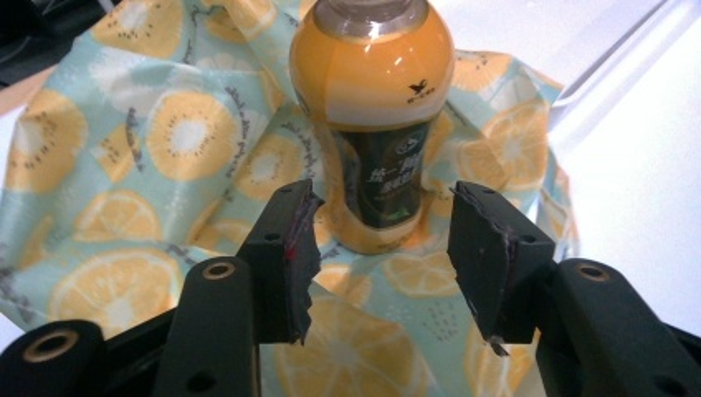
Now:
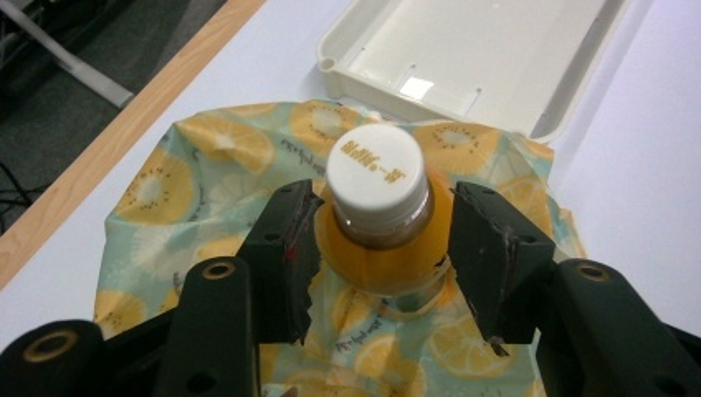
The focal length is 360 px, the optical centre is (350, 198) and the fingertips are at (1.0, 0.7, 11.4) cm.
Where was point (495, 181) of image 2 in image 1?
[495, 105]
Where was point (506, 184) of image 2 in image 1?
[507, 111]
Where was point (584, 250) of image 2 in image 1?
[576, 227]
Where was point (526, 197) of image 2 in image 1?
[525, 121]
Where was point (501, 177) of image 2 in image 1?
[503, 103]
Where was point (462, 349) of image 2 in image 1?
[418, 272]
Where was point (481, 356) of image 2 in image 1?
[438, 277]
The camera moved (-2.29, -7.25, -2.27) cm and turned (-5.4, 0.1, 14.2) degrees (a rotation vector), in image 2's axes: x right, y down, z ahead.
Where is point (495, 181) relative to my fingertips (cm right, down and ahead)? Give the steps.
In image 1: (495, 105)
Lens distortion: small
With the camera's turn undone = (495, 105) rotated by (5.4, -0.1, -14.2) degrees = (467, 34)
Parallax in y = 34 - 181 = -147 px
Pixels from centre = 34 - 198 = -164 px
Depth = (focal length * move down - pixels from centre * move ahead) / parallax = (360 * (-7.25) - (-164) * (-2.27)) / (-147) = (-2610 - 372.28) / (-147) = -2982.28 / (-147) = 20.3 cm
Right of the camera = (x - centre x) * depth / focal length = (495 - 350) * 20.3 / 360 = 8.2 cm
Down from the camera = (y - centre y) * depth / focal length = (181 - 198) * 20.3 / 360 = -1.0 cm
From the fingertips = (right, down, depth) - fingertips = (8.2, -1.0, 20.3) - (1.0, 0.7, 11.4) = (7.2, -1.7, 8.9) cm
Between the fingers? no
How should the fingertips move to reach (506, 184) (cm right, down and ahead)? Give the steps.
In image 1: (507, 111)
Lens distortion: small
With the camera's turn undone = (507, 111) rotated by (5.4, -0.1, -14.2) degrees = (480, 37)
Parallax in y = 37 - 184 = -147 px
Pixels from centre = 37 - 198 = -161 px
Depth = (focal length * move down - pixels from centre * move ahead) / parallax = (360 * (-7.25) - (-161) * (-2.27)) / (-147) = (-2610 - 365.47) / (-147) = -2975.47 / (-147) = 20.2 cm
Right of the camera = (x - centre x) * depth / focal length = (506 - 350) * 20.2 / 360 = 8.8 cm
Down from the camera = (y - centre y) * depth / focal length = (184 - 198) * 20.2 / 360 = -0.8 cm
From the fingertips = (right, down, depth) - fingertips = (8.8, -0.8, 20.2) - (1.0, 0.7, 11.4) = (7.8, -1.5, 8.8) cm
Between the fingers? no
